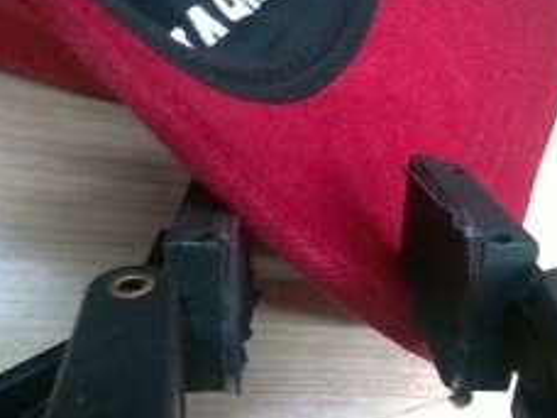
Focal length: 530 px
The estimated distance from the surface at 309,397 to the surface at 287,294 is 2.4 cm.
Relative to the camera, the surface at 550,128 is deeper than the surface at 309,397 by 5.8 cm.
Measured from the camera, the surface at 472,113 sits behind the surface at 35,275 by 5.6 cm.
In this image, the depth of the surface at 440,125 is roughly 16.5 cm.
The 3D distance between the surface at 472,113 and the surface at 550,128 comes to 3.5 cm.
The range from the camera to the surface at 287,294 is 13.2 cm.
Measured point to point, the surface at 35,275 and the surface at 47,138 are 3.3 cm apart.
